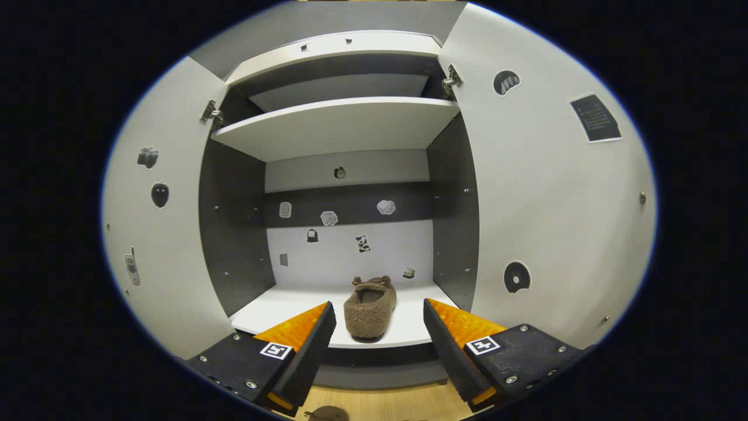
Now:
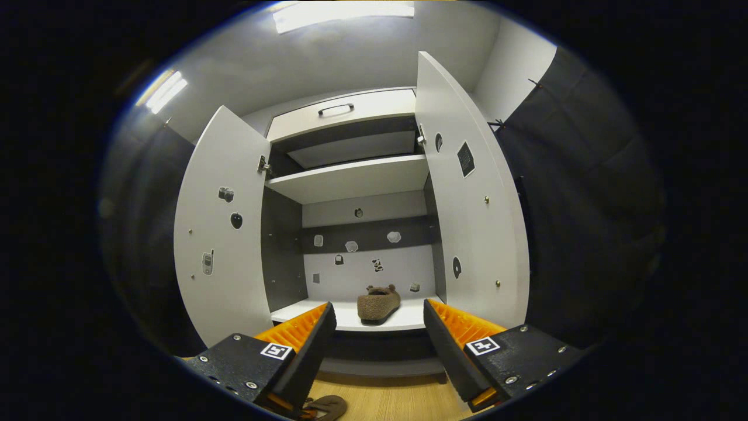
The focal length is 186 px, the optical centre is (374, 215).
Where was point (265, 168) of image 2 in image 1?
[212, 115]
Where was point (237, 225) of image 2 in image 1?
[161, 202]
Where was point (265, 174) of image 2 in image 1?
[211, 123]
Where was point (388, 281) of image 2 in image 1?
[377, 266]
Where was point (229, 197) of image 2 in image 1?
[151, 161]
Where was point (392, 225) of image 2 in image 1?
[384, 191]
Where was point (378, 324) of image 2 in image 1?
[375, 341]
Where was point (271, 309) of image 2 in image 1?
[228, 311]
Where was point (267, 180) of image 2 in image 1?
[215, 131]
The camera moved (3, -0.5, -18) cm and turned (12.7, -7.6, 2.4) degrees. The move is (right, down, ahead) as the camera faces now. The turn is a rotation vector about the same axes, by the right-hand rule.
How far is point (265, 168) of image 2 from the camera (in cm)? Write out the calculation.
In image 1: (212, 115)
Lens distortion: too large to triangulate
Depth ≈ 48.8 cm
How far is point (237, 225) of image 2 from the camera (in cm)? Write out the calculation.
In image 1: (161, 202)
Lens distortion: too large to triangulate
Depth ≈ 36.5 cm
